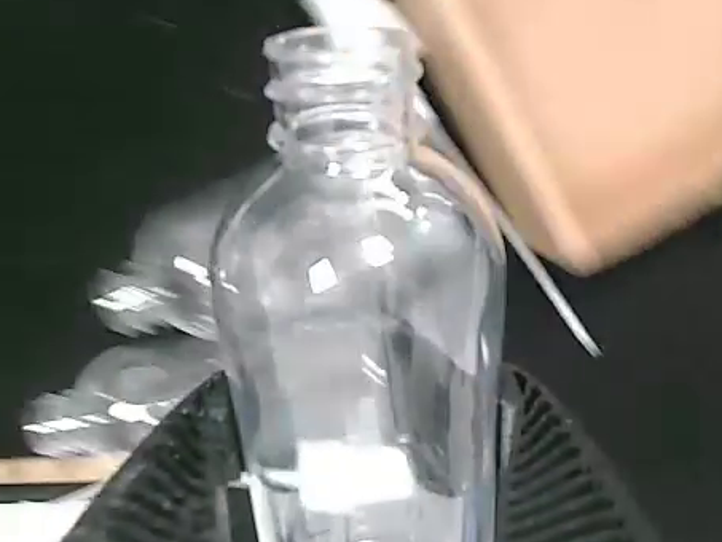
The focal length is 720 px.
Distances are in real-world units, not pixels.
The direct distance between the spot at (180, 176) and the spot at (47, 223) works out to 4 centimetres.
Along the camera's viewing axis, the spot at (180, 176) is 24 centimetres out.
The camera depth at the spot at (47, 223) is 24 centimetres.
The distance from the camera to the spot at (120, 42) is 23 centimetres.
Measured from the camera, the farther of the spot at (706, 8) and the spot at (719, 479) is the spot at (719, 479).
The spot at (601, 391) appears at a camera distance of 27 centimetres.
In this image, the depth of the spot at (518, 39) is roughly 24 centimetres.
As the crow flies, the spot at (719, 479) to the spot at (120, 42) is 27 centimetres.
